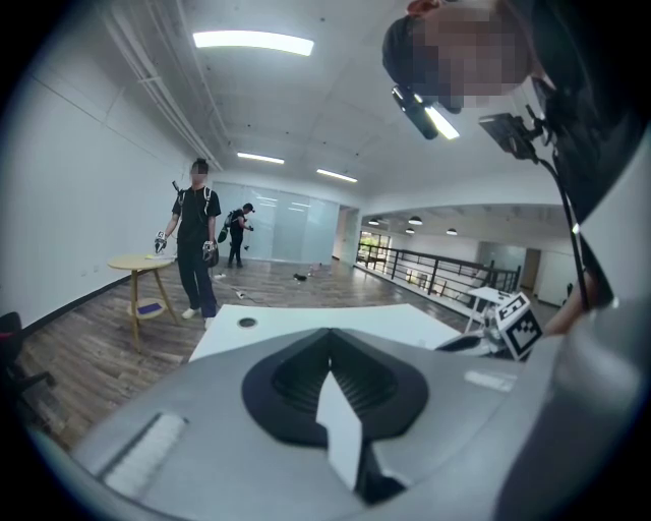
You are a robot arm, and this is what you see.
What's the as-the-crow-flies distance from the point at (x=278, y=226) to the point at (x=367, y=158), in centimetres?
~331.3 cm
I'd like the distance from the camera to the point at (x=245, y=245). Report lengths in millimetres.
~4248 mm
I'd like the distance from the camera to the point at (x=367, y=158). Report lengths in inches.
~154.2 in
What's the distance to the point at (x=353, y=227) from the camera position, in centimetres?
~557.2 cm
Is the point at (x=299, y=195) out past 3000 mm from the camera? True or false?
true
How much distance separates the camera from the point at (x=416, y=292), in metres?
~3.215 m
